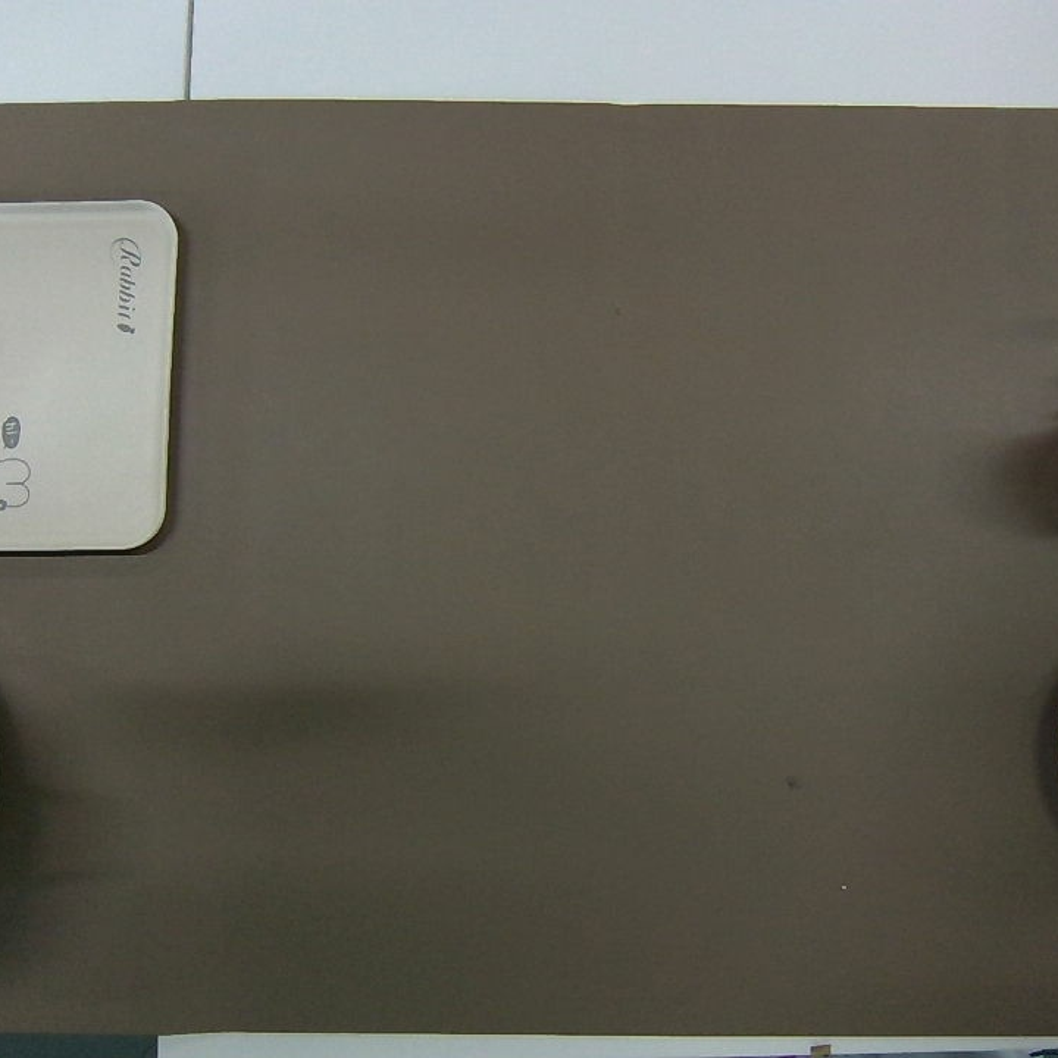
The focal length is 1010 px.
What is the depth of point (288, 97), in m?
0.90
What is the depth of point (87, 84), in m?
0.91
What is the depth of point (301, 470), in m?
0.87
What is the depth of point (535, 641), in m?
0.85
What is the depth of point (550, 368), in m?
0.88
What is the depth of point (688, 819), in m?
0.83
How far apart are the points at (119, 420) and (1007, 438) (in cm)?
76.3
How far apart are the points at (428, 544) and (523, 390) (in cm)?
15.7
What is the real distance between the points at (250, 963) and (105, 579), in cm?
33.9
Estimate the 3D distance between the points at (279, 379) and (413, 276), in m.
0.15
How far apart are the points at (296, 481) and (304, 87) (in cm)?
35.8
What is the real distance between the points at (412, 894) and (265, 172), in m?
0.64
